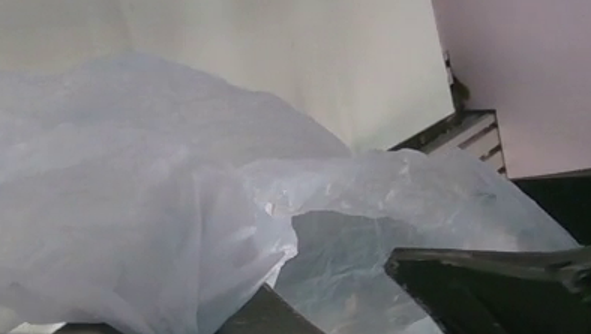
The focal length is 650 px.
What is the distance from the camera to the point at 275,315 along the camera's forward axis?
3.43 inches

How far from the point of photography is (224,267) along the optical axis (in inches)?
4.18

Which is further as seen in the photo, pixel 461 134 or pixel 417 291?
pixel 461 134

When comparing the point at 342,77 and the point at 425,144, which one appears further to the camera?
the point at 425,144

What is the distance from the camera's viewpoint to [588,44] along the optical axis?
2.416 ft

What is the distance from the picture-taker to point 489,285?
26.7cm

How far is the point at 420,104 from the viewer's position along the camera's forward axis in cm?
74.3

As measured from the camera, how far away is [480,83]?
33.02 inches

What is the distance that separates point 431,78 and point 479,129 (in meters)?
0.108

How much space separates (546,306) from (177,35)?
0.355 meters

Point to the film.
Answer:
[12,219]

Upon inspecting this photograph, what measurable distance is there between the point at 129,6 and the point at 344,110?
10.03 inches

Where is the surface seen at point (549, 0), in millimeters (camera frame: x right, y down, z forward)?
(273, -182, 743)

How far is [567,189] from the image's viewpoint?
33.6 cm

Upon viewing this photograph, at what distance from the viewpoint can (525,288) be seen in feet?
0.846

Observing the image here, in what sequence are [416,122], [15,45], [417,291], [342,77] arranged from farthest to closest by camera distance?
1. [416,122]
2. [342,77]
3. [15,45]
4. [417,291]

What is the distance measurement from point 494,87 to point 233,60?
0.403 metres

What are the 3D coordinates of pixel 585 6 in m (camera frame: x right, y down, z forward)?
(0.301, -0.170, 0.722)
